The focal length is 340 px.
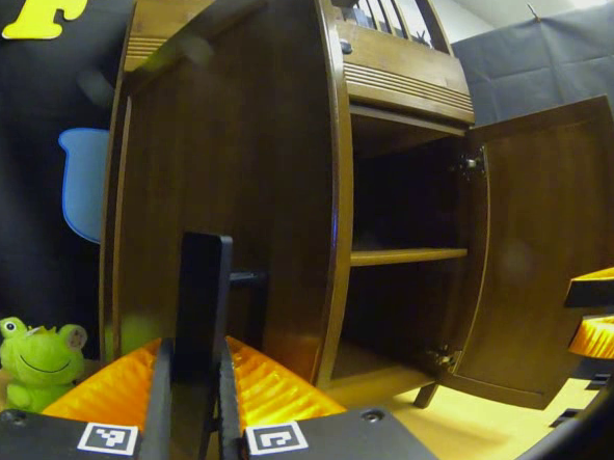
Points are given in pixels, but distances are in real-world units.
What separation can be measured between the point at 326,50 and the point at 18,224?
2.550 feet

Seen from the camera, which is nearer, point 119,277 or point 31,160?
point 119,277

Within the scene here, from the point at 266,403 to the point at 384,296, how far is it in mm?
711

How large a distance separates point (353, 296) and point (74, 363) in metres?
0.68

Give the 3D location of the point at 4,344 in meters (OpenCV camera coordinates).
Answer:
(-0.406, 0.220, 0.309)

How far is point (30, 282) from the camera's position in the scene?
0.57 meters

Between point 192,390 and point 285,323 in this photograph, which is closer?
point 192,390

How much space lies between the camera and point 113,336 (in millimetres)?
321

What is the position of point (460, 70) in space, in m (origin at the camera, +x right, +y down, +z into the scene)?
(0.322, -0.309, 0.519)

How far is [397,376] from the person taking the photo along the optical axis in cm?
58.0

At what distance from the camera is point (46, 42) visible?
0.51 m

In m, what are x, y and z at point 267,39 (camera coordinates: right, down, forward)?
(-0.014, -0.114, 0.152)

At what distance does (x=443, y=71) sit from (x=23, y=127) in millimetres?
905

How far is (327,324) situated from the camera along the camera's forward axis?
13.8 centimetres

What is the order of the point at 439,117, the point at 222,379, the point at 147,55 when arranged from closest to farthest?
the point at 222,379 → the point at 147,55 → the point at 439,117

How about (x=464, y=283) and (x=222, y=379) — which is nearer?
(x=222, y=379)

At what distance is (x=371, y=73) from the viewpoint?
0.43 metres

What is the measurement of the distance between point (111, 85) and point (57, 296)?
2.025ft

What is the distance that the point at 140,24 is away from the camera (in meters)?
0.29

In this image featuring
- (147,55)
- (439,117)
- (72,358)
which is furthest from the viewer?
(439,117)

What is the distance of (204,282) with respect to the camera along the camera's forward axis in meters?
0.12

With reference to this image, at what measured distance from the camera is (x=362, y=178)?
834 millimetres

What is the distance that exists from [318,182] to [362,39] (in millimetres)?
423
